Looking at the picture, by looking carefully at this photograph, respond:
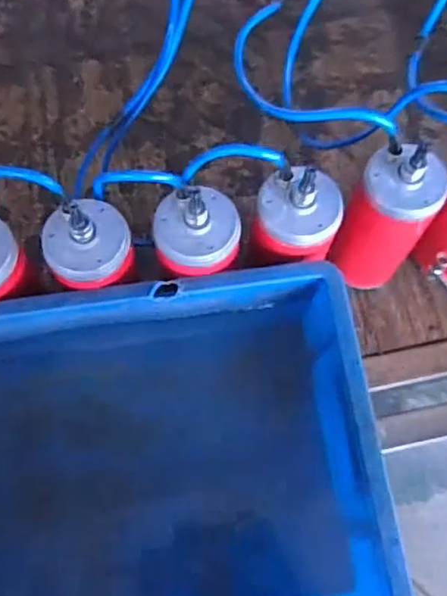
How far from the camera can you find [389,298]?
68.9 cm

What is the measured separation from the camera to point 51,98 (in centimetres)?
75.1

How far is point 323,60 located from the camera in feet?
2.628

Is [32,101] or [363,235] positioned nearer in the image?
[363,235]

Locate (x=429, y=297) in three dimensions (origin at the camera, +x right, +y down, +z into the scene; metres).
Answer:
(0.229, 0.000, 0.684)

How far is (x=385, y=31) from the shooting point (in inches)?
32.46

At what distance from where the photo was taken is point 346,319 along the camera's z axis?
52.1 centimetres

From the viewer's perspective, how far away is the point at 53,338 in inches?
20.89

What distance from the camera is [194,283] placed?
1.739 ft

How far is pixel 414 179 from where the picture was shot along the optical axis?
1.758ft

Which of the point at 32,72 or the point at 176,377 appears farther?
the point at 32,72

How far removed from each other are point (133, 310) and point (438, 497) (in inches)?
41.33

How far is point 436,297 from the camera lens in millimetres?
683

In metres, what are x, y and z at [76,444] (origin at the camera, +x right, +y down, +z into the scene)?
(-0.136, 0.135, 0.553)

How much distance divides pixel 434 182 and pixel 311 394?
0.232 metres

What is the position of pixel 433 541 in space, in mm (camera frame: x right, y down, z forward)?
(444, 515, 1293)

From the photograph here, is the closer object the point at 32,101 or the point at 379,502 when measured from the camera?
the point at 379,502

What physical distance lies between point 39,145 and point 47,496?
0.419 m

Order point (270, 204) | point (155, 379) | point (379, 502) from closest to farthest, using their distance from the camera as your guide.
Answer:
point (379, 502) < point (270, 204) < point (155, 379)

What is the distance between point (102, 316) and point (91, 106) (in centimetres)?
35.3

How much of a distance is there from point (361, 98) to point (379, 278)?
10.55 inches

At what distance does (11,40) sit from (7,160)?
201 millimetres

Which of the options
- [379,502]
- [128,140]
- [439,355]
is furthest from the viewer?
[128,140]
